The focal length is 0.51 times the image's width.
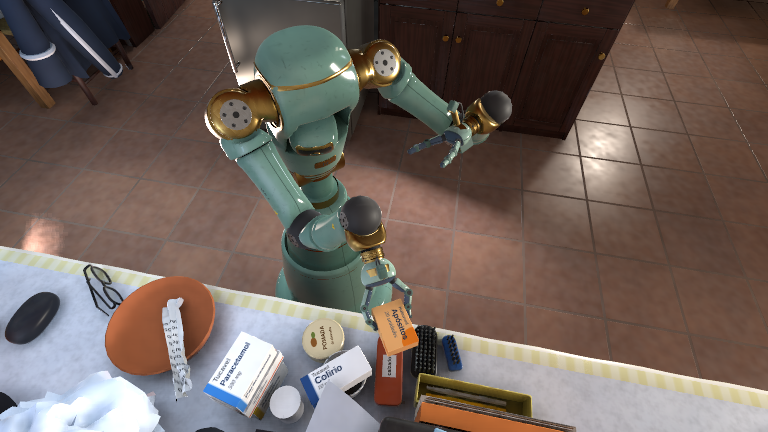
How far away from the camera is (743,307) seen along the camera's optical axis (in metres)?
1.759

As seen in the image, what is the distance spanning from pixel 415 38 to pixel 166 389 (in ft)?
6.207

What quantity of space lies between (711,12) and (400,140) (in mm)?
3182

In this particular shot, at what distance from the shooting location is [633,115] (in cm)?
255.8

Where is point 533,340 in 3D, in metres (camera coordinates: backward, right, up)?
(-1.652, 0.617, -0.514)

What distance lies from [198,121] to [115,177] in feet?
1.853

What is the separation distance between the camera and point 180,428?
70.4cm

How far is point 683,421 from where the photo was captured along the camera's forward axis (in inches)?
28.59

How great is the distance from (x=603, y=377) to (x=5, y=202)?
2697 millimetres

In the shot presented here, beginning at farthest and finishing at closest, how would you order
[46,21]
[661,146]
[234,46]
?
[661,146], [46,21], [234,46]

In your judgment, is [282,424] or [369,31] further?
[369,31]

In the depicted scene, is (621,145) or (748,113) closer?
(621,145)

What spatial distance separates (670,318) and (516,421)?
1517 mm

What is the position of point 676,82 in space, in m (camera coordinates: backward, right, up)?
(-2.788, 2.039, 0.931)

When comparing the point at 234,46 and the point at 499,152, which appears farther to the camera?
the point at 499,152

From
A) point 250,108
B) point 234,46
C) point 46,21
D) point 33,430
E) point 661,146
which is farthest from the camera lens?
point 661,146

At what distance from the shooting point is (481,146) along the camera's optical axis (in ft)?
7.729

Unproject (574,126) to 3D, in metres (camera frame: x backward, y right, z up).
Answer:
(-2.482, 1.182, 0.555)

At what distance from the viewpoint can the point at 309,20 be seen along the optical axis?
5.808ft

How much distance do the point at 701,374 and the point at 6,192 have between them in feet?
10.953

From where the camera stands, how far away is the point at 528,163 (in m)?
2.277

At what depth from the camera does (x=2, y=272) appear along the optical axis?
0.884 m

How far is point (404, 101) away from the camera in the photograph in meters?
0.935
